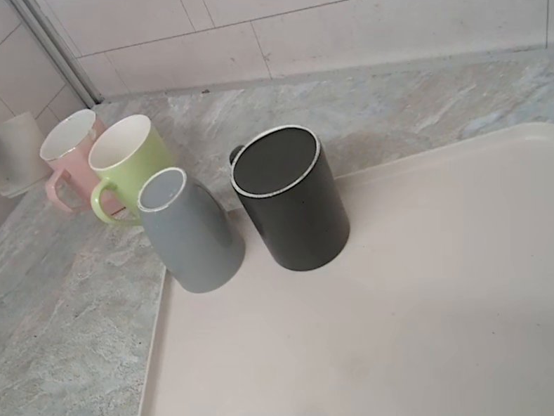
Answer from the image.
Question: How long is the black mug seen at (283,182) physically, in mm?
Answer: Approx. 122 mm.

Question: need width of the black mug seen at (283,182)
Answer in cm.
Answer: Approx. 7.4 cm.

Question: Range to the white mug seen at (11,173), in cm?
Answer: Approx. 56.8 cm.

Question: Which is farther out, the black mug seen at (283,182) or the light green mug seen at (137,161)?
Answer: The light green mug.

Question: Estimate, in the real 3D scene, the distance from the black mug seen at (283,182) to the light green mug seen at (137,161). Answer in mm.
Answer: Approx. 193 mm.

